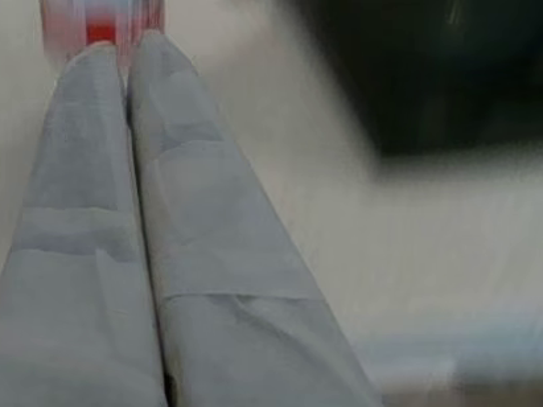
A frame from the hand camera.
Q: Which is further off, point x=274, y=149 or point x=280, y=20?
A: I think point x=280, y=20.
Q: Work out how far point x=498, y=19 is from the camera's viewpoint. In inches, please.
A: Looks like 20.4 inches.
Q: What is the depth value of point x=377, y=300, in inches?
A: About 16.0 inches from the camera.
Q: If you stretched a string from point x=274, y=149 straight to point x=377, y=300, how long would it be, in inches?
A: I'd say 4.2 inches.
Q: Can you tell how far point x=274, y=132 is from the camera, in inches?
A: The depth is 18.9 inches.
Q: Give the depth of point x=365, y=61 relative to the camera. In inches, please.
A: Its depth is about 20.6 inches.
Q: Estimate, in the real 3D scene, the distance from point x=280, y=20 to point x=498, y=19. In inches, please.
A: Somewhere around 5.0 inches.
Q: Distance of point x=179, y=21 from the lens, in inches?
A: I'd say 21.6 inches.
